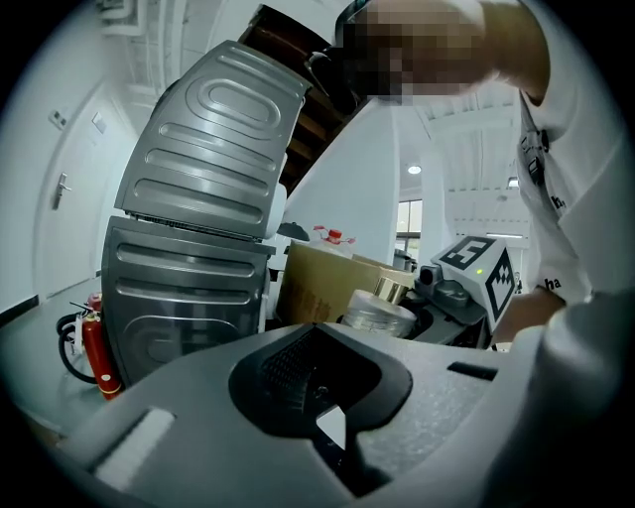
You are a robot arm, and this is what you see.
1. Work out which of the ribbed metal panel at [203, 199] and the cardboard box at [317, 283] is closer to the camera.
the ribbed metal panel
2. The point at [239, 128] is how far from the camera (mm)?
373 mm
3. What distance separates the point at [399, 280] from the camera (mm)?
516 mm
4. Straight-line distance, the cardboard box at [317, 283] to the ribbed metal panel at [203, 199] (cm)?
49.9 cm
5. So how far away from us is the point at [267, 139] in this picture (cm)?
44.1 cm
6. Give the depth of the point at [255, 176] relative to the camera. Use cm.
43.8 cm
